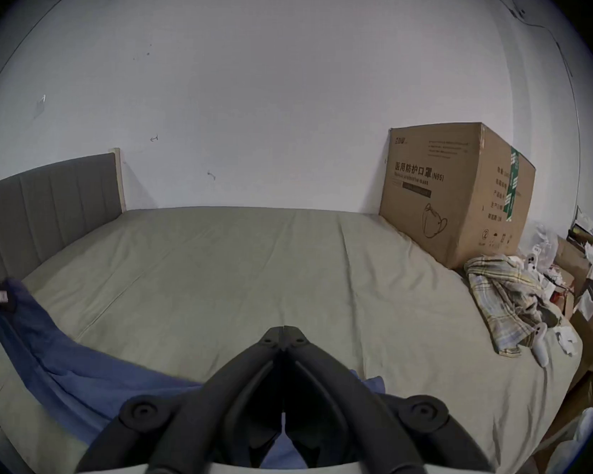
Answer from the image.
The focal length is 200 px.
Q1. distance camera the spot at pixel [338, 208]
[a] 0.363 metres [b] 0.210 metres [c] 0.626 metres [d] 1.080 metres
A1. d

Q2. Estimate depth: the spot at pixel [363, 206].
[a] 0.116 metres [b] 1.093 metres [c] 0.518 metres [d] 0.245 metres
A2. b

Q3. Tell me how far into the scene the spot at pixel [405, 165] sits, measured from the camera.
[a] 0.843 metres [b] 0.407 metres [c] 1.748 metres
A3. a

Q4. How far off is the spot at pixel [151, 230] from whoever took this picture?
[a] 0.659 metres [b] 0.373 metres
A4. a

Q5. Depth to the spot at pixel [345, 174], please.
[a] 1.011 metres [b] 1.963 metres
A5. a

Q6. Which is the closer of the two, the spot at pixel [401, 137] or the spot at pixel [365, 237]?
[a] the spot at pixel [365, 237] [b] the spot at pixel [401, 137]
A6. a

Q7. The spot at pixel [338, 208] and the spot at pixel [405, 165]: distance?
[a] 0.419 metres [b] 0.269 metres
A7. a

